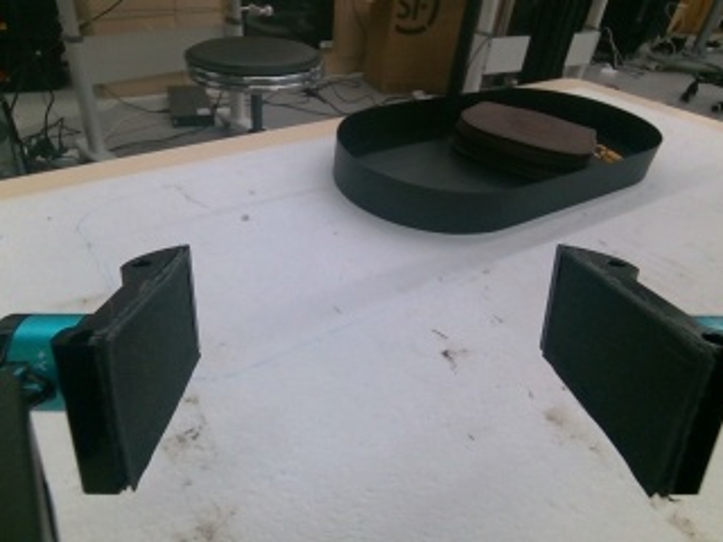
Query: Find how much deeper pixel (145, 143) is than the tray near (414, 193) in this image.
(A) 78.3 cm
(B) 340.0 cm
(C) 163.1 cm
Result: (C) 163.1 cm
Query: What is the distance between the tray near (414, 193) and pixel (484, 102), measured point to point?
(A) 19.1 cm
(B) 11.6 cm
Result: (A) 19.1 cm
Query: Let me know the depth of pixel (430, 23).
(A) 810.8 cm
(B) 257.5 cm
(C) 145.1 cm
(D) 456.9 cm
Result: (B) 257.5 cm
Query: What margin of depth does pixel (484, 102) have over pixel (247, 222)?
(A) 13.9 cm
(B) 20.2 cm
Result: (A) 13.9 cm
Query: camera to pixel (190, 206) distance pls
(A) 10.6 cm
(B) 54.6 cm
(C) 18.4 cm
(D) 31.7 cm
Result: (D) 31.7 cm
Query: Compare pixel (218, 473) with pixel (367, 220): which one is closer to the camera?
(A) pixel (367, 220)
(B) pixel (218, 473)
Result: (B) pixel (218, 473)
